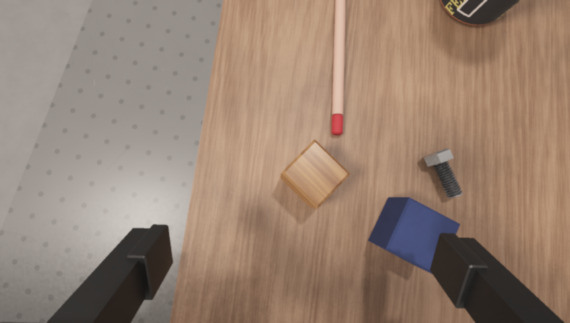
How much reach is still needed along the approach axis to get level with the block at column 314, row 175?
40 millimetres
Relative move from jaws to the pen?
30 millimetres to the right / 67 millimetres up / 105 millimetres forward
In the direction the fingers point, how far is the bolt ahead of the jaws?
71 millimetres
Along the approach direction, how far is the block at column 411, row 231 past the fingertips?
35 millimetres
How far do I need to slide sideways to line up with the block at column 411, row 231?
61 millimetres to the right
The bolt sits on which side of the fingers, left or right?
right
